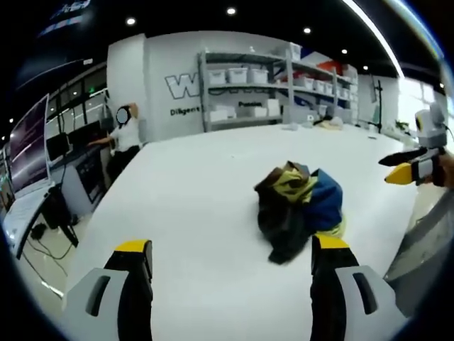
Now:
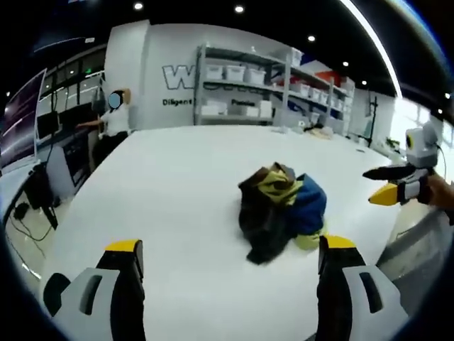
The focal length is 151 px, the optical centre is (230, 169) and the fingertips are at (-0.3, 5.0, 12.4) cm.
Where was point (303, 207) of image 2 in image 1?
[319, 203]
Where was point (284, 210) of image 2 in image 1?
[301, 208]
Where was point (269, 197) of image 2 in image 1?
[286, 197]
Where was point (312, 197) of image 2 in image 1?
[327, 192]
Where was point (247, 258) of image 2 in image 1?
[268, 258]
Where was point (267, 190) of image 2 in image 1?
[282, 190]
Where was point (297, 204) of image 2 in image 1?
[313, 201]
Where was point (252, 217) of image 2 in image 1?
[271, 218]
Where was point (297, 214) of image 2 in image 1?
[314, 210]
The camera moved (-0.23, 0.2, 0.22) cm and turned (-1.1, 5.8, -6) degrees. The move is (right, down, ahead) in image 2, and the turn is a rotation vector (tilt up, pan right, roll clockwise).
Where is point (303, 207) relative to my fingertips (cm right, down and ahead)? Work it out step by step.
Match in image 1: (319, 203)
Lens distortion: too large to triangulate
Depth ≈ 22.2 cm
Right of the camera ≈ 12.0 cm
Down from the camera ≈ 6.2 cm
From the fingertips = (right, down, depth) − fingertips = (12.0, 6.2, 22.2) − (-0.3, 5.0, 12.4) = (12.3, 1.2, 9.8) cm
Between the fingers? no
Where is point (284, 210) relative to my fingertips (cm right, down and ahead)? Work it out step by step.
Match in image 1: (301, 208)
Lens distortion: small
Without the rotation = (301, 208) rotated by (1.1, -5.8, 6) degrees = (279, 210)
Parallax in x = 279 − 284 = -5 px, too small to triangulate
Depth ≈ 24.2 cm
Right of the camera ≈ 9.3 cm
Down from the camera ≈ 7.0 cm
From the fingertips = (right, down, depth) − fingertips = (9.3, 7.0, 24.2) − (-0.3, 5.0, 12.4) = (9.6, 2.0, 11.8) cm
Between the fingers? no
